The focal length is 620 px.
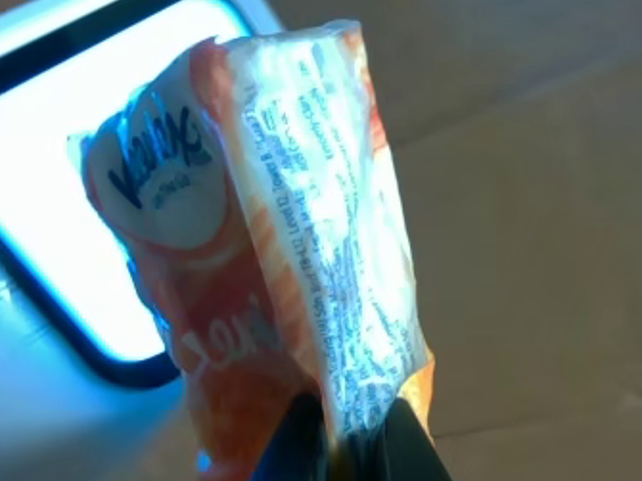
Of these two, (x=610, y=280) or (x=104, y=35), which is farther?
(x=610, y=280)

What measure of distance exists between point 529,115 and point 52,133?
0.502 feet

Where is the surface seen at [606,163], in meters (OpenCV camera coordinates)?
(0.100, -0.027, 0.210)

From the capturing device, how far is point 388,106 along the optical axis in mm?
230

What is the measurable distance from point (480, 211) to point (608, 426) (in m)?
0.123

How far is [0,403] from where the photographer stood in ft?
0.405

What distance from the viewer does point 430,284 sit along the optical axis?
269 mm

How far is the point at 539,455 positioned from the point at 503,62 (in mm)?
198

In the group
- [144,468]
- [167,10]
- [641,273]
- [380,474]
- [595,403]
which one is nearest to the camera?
[380,474]

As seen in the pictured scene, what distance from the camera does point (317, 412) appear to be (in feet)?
0.288

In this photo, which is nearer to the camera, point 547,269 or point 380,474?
point 380,474

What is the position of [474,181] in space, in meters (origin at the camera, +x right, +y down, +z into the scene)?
(0.059, -0.023, 0.233)

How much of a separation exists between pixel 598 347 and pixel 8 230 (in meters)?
0.225

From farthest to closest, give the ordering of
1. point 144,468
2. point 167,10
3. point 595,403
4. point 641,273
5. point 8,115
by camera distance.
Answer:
point 595,403, point 641,273, point 144,468, point 167,10, point 8,115

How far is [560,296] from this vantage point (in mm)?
247

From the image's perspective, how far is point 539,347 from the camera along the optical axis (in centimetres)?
26.6

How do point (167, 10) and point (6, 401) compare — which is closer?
point (6, 401)

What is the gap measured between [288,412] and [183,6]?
102mm

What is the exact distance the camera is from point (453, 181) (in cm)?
23.7

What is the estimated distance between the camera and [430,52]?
0.212 metres

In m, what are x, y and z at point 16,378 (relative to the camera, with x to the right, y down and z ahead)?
(-0.057, 0.026, 0.122)

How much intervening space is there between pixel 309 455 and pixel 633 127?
0.175 meters

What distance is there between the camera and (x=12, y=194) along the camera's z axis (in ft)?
0.400
